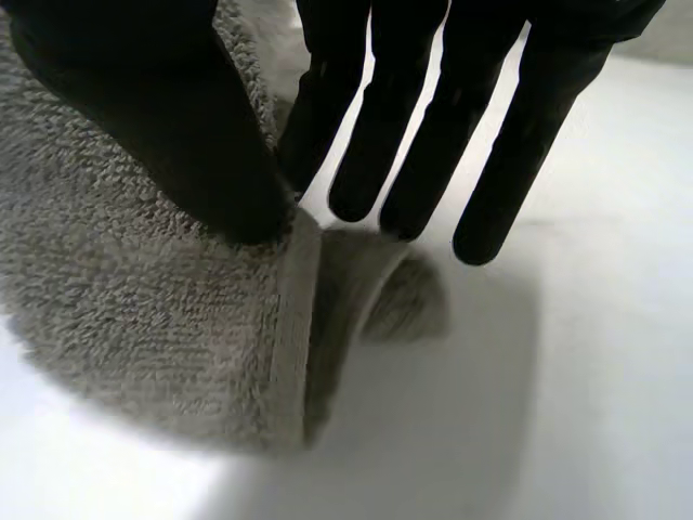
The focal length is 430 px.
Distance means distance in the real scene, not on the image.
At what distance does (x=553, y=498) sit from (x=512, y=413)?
0.081 ft

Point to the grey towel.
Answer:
(161, 325)

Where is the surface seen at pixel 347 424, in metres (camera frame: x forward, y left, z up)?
(0.127, -0.001, -0.050)

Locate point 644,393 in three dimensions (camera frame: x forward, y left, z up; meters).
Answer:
(0.135, -0.096, -0.044)

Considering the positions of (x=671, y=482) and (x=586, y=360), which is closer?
(x=671, y=482)

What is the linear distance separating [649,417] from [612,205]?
13.4 centimetres

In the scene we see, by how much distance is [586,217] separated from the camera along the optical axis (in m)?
0.215

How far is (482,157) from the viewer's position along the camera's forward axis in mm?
258

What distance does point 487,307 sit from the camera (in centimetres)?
16.1

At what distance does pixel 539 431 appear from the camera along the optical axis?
0.404 ft

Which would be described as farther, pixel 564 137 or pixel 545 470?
pixel 564 137

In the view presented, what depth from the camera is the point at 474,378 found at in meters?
0.137

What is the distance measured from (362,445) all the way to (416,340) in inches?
1.60

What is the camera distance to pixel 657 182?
0.252 m

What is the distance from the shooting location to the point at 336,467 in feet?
0.391

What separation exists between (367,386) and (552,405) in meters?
0.057

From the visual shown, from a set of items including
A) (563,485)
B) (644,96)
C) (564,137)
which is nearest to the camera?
(563,485)

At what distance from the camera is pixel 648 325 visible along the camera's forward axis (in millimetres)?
158
